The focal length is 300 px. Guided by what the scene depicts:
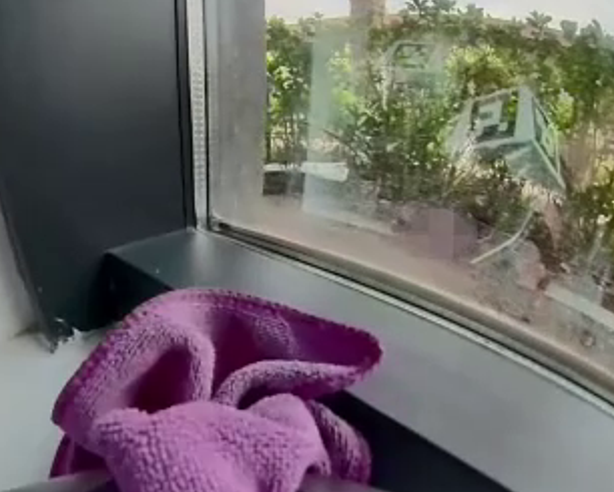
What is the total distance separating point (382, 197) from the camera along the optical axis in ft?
0.558

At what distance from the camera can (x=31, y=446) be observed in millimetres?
76

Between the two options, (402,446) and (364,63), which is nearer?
(402,446)

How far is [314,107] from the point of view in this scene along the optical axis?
17.9cm

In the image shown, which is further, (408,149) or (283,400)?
(408,149)

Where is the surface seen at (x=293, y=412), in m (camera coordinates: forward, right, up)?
(0.081, -0.002, -0.048)

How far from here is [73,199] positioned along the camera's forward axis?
12.9 centimetres

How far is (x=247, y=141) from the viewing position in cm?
20.0

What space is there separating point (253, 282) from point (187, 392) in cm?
7.0

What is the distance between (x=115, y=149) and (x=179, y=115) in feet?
0.163

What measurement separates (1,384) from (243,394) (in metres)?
0.148

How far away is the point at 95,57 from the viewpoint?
0.123 meters

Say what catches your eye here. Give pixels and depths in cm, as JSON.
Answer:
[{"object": "dark upright post", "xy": [83, 45], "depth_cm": 11.6}]

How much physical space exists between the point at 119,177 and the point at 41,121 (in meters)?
0.053

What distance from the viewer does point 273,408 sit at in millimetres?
80

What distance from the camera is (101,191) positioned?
143 millimetres

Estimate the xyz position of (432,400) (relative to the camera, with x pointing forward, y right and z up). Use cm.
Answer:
(8.9, 4.1, -4.5)

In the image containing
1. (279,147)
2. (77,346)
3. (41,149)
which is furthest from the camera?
(279,147)
